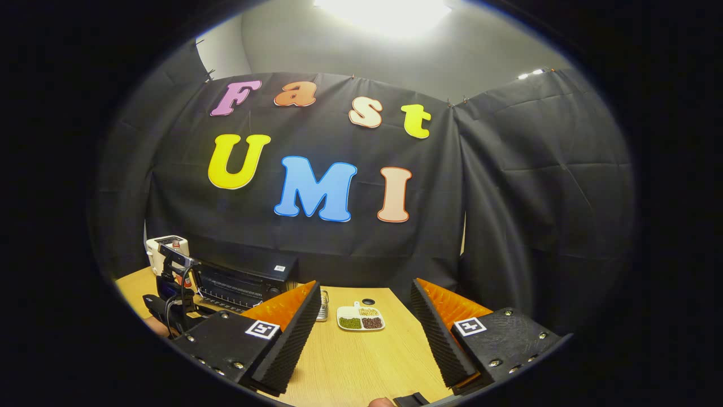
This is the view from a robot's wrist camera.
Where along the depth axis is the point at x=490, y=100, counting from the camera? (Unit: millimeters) It's 720 millimeters away.
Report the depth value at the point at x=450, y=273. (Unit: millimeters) It's roughly 831 millimeters from the lens.
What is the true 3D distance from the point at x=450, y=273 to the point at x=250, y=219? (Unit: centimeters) roughly 104.0 centimeters
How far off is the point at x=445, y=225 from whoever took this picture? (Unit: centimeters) Approximately 84.9 centimeters.
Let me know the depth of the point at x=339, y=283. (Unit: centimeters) 76.9 centimeters, roughly.
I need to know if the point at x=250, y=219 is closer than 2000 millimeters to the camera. Yep
